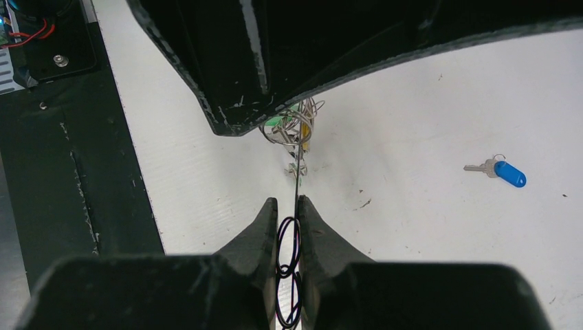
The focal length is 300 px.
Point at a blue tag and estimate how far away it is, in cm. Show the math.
Pixel: (504, 170)
Endpoints: (495, 164), (525, 184)
Span in the image = sqrt((525 - 495)^2 + (184 - 164)^2) = 36 px
True span ≈ 4.7 cm
Depth = focal length * true span / span in the image = 300 * 4.7 / 36 = 39.2 cm
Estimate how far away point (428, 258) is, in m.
0.35
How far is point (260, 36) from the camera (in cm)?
7.3
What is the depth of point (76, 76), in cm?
34.2
